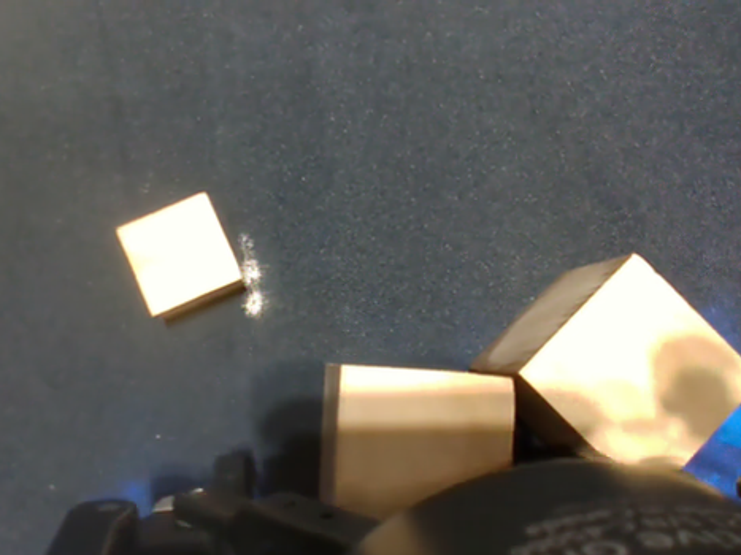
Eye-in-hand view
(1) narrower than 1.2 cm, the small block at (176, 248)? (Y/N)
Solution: N
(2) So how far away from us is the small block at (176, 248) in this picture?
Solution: 22.0 cm
